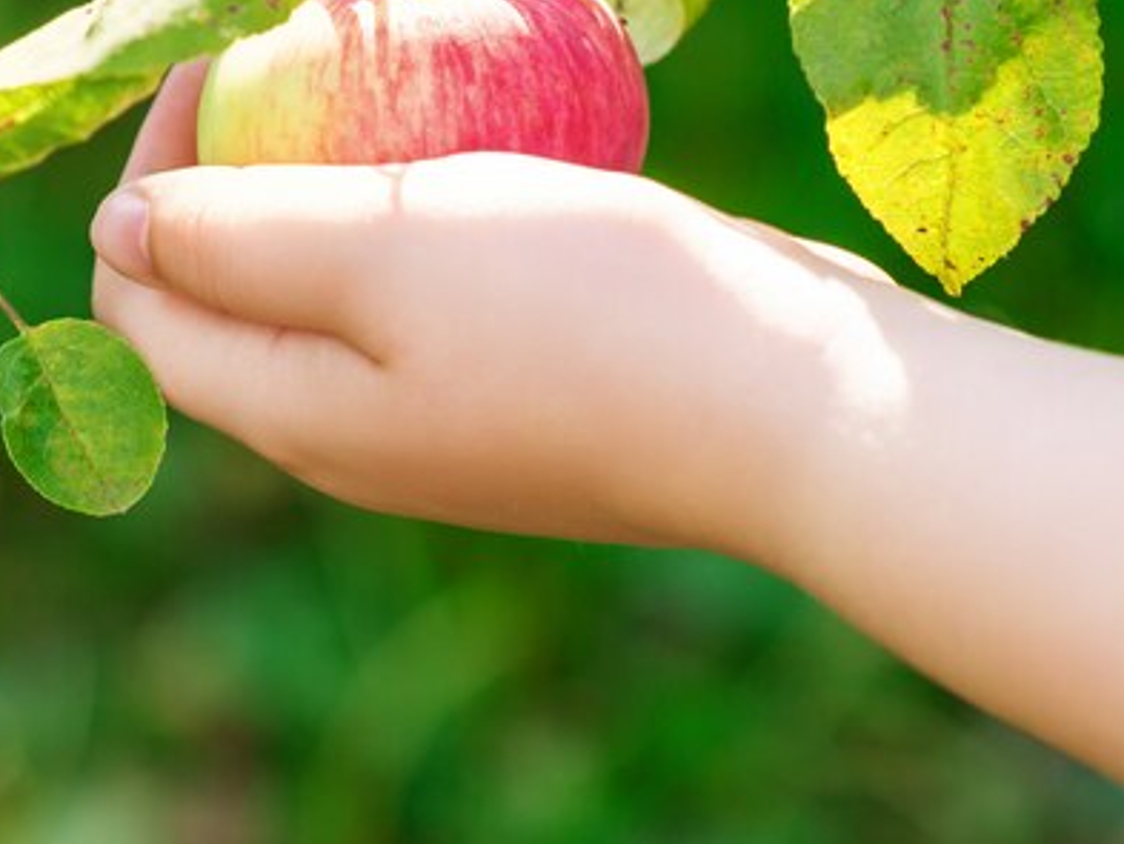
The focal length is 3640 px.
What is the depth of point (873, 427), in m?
0.521
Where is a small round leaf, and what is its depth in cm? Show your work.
Location: (81, 416)
Edge pixels: (35, 327), (127, 507)
Apparent size = sqrt((127 - 35)^2 + (507 - 327)^2) = 202 px
Actual size: about 2.8 cm
Distance = focal length * actual size / apparent size = 3640 * 2.8 / 202 = 50.5 cm
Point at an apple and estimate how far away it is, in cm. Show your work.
Location: (433, 72)
Edge pixels: (204, 90), (633, 61)
Apparent size = sqrt((633 - 204)^2 + (90 - 61)^2) = 430 px
Actual size: about 6.8 cm
Distance = focal length * actual size / apparent size = 3640 * 6.8 / 430 = 57.6 cm
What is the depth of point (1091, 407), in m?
0.514
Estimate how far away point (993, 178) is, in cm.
50.5
